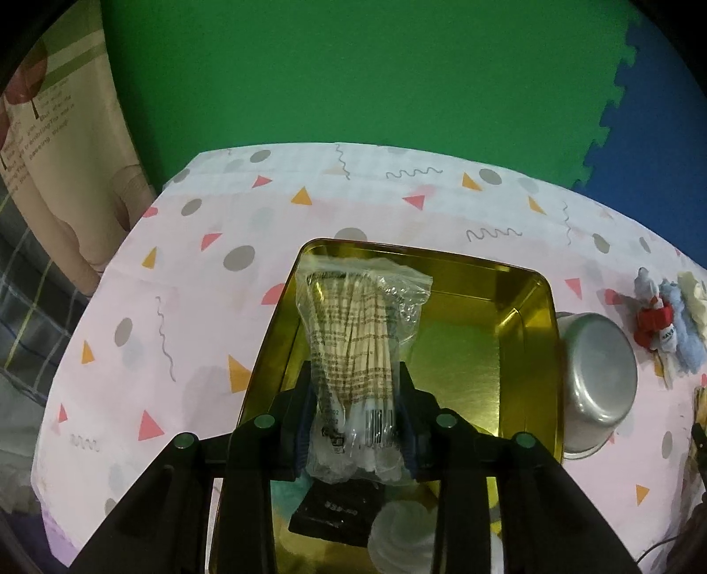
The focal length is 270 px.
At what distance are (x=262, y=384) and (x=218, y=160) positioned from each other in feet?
1.208

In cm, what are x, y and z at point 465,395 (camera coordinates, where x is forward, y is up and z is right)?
(16.6, -6.6, 7.8)

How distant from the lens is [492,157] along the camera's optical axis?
11.57 inches

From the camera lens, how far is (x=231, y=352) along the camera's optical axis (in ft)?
0.628

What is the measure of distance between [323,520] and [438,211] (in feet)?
0.881

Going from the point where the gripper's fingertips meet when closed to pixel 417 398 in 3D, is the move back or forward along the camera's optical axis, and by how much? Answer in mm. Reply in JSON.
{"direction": "back", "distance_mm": 41}

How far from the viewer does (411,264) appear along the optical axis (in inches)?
7.18

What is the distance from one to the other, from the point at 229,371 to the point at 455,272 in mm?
179

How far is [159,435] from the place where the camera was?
0.154 m

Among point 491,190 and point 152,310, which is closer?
point 152,310

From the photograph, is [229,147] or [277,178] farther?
[229,147]

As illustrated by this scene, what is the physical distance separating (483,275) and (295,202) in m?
0.201

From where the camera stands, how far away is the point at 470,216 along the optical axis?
25.1 cm

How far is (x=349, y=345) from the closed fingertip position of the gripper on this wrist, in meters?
0.022

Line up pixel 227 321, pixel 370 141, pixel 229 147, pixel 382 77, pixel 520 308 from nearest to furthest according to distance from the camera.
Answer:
pixel 520 308 → pixel 227 321 → pixel 382 77 → pixel 370 141 → pixel 229 147

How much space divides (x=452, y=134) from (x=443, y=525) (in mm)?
375

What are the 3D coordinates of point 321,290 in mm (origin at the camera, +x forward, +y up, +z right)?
(135, 4, -15)

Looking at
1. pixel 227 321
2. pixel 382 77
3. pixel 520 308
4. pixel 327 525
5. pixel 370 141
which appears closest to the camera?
pixel 327 525

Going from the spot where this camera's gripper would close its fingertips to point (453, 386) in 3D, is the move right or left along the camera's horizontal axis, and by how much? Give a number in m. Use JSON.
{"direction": "right", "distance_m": 0.070}

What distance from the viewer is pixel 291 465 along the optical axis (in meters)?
0.064

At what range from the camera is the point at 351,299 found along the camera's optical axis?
0.431 ft

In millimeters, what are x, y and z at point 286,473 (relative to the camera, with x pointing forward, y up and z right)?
(62, -48, -18)

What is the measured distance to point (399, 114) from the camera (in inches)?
11.22

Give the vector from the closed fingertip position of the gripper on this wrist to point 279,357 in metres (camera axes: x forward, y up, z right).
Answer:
(0.029, -0.001, -0.044)

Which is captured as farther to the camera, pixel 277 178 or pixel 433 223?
pixel 277 178

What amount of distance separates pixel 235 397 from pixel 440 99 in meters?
0.375

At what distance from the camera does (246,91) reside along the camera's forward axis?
0.936 feet
